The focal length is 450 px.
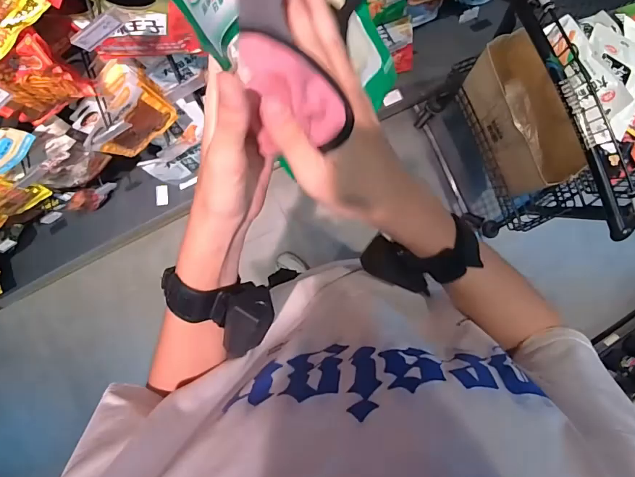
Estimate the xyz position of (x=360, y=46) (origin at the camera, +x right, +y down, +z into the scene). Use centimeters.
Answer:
(3.8, -16.5, 35.7)

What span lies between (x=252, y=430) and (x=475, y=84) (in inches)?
33.56

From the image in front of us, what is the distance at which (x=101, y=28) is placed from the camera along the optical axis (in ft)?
1.601

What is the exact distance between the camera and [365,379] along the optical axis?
12.04 inches

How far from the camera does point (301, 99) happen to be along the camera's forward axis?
0.267 m

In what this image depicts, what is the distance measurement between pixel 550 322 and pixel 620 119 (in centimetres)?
65.4

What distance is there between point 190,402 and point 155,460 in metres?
0.081

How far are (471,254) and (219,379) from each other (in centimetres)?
24.0

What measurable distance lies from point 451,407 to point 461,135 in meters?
1.440

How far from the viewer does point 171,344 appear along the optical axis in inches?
14.58

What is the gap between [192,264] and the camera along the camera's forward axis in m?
0.325

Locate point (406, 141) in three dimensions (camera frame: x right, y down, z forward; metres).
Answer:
(0.318, -0.339, 1.534)

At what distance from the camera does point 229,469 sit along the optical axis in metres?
0.236

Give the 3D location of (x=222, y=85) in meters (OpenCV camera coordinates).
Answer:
(-0.048, -0.078, 0.215)

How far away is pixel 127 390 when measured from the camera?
0.362 metres

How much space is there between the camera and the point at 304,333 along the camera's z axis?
15.97 inches

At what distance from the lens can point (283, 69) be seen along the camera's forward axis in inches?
10.09
